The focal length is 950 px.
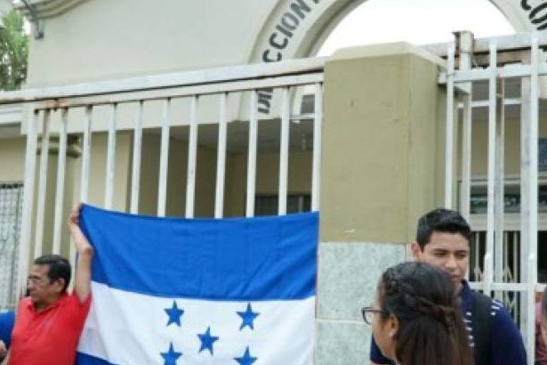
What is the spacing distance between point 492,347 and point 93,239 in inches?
101

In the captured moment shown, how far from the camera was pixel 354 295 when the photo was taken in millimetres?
4141

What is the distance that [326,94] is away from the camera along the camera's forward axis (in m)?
4.37

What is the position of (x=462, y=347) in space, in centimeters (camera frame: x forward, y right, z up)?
(243, 48, -42)

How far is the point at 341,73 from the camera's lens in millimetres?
4310

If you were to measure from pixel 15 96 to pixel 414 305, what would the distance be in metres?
3.93

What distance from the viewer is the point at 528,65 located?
408 centimetres

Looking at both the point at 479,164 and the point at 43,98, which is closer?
the point at 43,98

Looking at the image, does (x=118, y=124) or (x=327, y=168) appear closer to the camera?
(x=327, y=168)

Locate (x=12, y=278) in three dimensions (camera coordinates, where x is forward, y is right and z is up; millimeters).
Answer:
(5943, -1629, -596)

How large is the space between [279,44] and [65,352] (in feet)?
17.9

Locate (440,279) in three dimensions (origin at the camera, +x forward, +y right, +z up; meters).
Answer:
(2.47, 0.44, -0.25)

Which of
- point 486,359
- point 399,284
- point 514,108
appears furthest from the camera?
point 514,108

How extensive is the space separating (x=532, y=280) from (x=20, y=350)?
270 centimetres

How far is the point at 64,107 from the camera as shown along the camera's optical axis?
555 cm

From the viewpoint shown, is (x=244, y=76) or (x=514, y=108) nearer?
(x=244, y=76)

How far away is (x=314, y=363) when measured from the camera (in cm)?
424

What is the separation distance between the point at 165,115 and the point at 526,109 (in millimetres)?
1873

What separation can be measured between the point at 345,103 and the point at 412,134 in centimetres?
38

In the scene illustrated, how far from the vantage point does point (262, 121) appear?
980 cm

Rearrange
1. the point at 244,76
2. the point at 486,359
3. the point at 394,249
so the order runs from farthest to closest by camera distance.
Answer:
the point at 244,76 > the point at 394,249 > the point at 486,359

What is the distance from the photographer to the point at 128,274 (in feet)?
16.6

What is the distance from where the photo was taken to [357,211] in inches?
164
